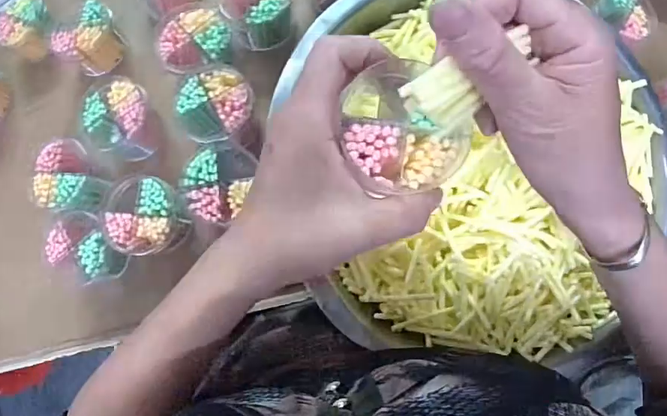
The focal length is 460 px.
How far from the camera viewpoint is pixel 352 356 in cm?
27.8

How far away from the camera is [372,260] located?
1.070ft

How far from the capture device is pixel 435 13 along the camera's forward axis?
5.80 inches

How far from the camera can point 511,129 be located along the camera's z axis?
6.36 inches

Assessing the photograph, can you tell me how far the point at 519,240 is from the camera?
30.0 cm

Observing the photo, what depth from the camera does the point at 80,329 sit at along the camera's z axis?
374 millimetres

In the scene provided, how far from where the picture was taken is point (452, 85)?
170mm
